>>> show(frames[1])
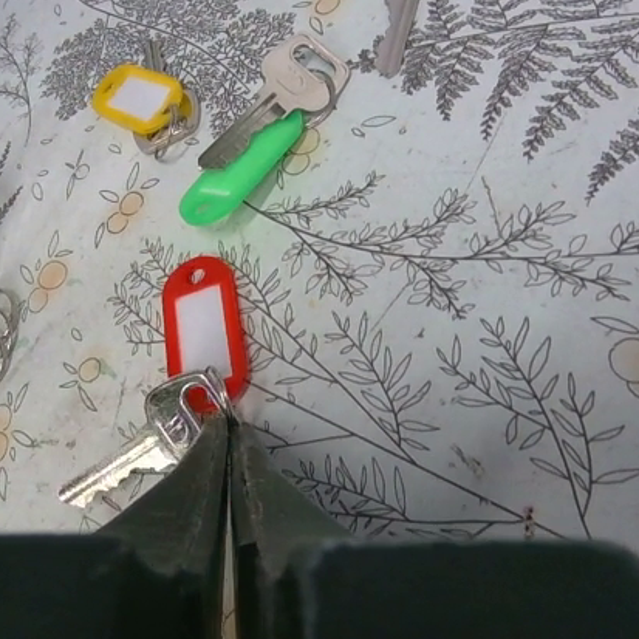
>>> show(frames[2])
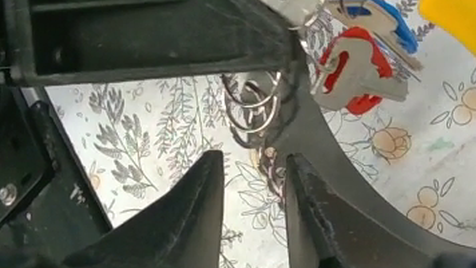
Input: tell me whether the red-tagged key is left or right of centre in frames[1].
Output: Left
